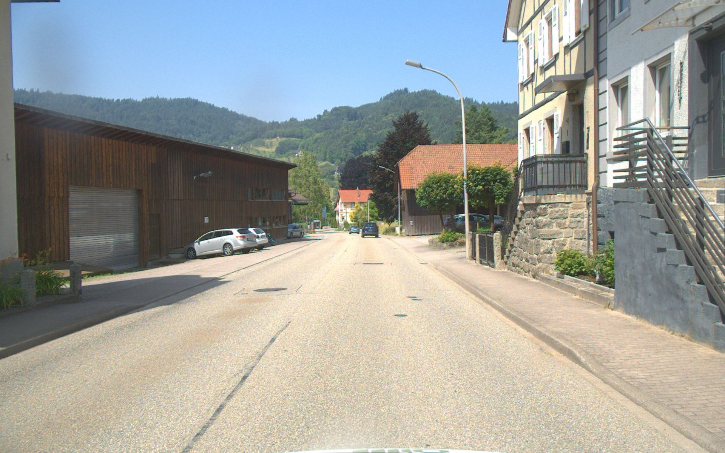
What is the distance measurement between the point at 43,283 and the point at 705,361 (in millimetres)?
11702

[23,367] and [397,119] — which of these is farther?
[397,119]

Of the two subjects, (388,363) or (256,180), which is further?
(256,180)

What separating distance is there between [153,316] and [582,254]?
32.1 ft

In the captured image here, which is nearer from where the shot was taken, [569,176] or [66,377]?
[66,377]

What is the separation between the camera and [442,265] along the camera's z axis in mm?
22048

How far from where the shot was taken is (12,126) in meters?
13.4

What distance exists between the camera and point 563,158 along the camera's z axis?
14.7 meters

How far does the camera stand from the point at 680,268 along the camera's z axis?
7.72 m

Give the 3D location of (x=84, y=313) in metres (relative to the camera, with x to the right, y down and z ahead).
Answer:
(-5.13, 1.57, 10.99)

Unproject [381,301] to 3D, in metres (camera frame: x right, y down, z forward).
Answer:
(0.26, 1.49, 12.10)

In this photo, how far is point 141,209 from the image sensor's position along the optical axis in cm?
3502

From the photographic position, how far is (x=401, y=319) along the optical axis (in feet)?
32.7

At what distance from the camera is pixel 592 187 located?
14.5m

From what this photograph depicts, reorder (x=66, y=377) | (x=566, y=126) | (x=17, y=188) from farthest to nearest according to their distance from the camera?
(x=566, y=126) > (x=17, y=188) > (x=66, y=377)

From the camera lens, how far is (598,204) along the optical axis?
46.0 feet

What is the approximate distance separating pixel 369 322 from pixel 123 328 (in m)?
4.05

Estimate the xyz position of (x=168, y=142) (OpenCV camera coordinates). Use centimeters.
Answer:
(-1179, -453, 3592)

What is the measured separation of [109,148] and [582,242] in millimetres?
25664

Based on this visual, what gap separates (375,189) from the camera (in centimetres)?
7597

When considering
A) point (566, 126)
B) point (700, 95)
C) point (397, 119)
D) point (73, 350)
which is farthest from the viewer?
point (397, 119)

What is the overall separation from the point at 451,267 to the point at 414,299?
766cm

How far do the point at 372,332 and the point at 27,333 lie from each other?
202 inches
